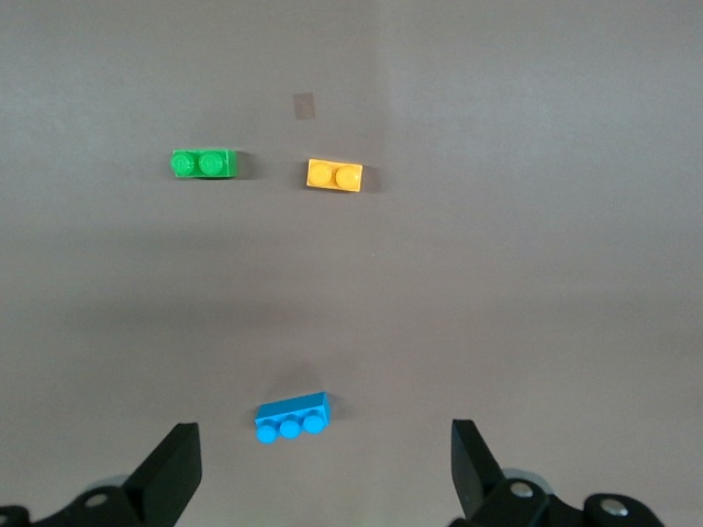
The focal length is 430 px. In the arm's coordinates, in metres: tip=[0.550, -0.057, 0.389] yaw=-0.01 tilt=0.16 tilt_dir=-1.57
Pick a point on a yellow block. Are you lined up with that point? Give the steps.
Yellow block: at (325, 175)
Where the gripper would land: (346, 242)
Error right in the image ~ -0.021 m
Error up in the image ~ 0.087 m
Image right, in the arm's axes = (cos(yaw), sin(yaw)) = (cos(-0.01), sin(-0.01)) = (1.000, -0.010)
Image up, in the arm's axes = (-sin(yaw), cos(yaw)) = (0.010, 1.000)
Move = error right * image right + error up * image up = -0.021 * (1.000, -0.010) + 0.087 * (0.010, 1.000) = (-0.020, 0.087) m
New position = tip + move = (0.550, -0.057) + (-0.020, 0.087) = (0.530, 0.030) m
Length of the move = sqrt((-0.020)**2 + 0.087**2) = 0.089 m
Lined up (within 0.02 m)? 0.089 >= 0.02, so no
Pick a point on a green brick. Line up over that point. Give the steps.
Green brick: at (189, 164)
Where the gripper would land: (346, 242)
Error right in the image ~ -0.172 m
Error up in the image ~ 0.102 m
Image right, in the arm's axes = (cos(yaw), sin(yaw)) = (cos(-0.01), sin(-0.01)) = (1.000, -0.010)
Image up, in the arm's axes = (-sin(yaw), cos(yaw)) = (0.010, 1.000)
Move = error right * image right + error up * image up = -0.172 * (1.000, -0.010) + 0.102 * (0.010, 1.000) = (-0.171, 0.104) m
New position = tip + move = (0.550, -0.057) + (-0.171, 0.104) = (0.379, 0.047) m
Length of the move = sqrt((-0.171)**2 + 0.104**2) = 0.200 m
Already lined up (within 0.02 m)? 0.200 >= 0.02, so no
